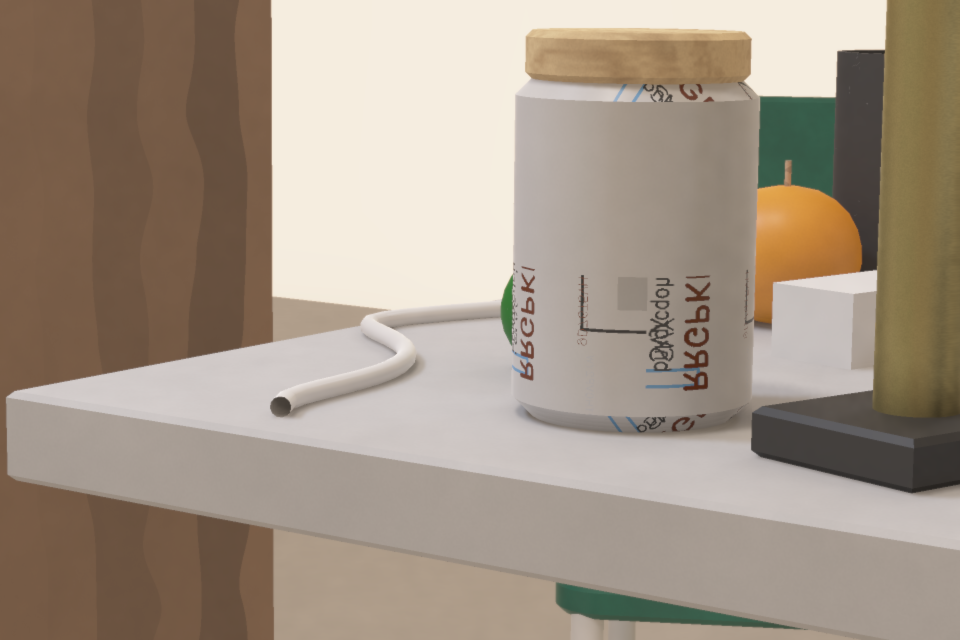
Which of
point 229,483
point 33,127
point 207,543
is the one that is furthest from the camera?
point 207,543

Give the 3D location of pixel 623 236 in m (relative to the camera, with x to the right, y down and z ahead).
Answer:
(0.043, -0.025, 0.693)

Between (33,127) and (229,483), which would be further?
(33,127)

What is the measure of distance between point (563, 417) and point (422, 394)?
72mm

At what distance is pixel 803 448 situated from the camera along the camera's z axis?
25.84 inches

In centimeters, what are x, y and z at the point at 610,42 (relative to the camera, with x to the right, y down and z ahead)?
(3.9, -8.2, 68.8)

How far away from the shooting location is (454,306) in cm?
92.7

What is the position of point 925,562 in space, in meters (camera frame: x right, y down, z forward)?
(0.111, 0.060, 0.580)

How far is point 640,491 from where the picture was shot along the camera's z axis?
2.063 feet

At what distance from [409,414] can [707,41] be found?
15.0cm

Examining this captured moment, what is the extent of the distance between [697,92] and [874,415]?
0.364 feet

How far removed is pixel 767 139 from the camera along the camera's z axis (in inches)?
89.24

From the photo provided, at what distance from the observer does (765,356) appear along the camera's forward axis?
85.1cm

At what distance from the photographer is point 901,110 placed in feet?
2.124

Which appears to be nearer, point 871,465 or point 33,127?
point 871,465

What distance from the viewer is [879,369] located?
26.09 inches

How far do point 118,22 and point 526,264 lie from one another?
1.989ft

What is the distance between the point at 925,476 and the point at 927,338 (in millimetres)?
45

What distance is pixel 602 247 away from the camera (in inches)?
27.35

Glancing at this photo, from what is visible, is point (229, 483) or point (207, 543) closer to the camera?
point (229, 483)

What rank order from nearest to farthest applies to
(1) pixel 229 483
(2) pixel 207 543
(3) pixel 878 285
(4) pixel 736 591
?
(4) pixel 736 591
(3) pixel 878 285
(1) pixel 229 483
(2) pixel 207 543

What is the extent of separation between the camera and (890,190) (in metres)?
0.653

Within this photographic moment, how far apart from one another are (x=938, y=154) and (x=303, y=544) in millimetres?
3372
